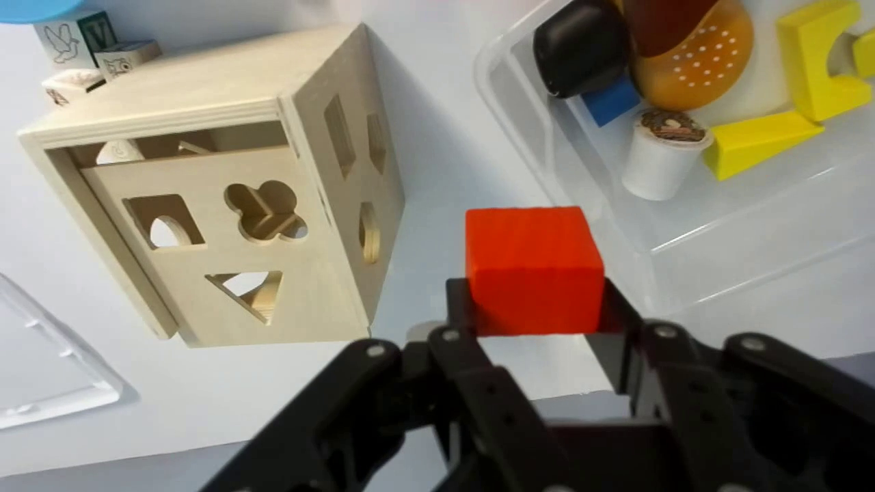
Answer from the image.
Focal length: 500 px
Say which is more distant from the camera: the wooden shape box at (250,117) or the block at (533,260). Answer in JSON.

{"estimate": "wooden shape box"}

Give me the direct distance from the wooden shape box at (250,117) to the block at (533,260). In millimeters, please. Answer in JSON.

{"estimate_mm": 144}

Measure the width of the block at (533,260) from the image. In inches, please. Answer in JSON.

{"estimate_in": 1.6}

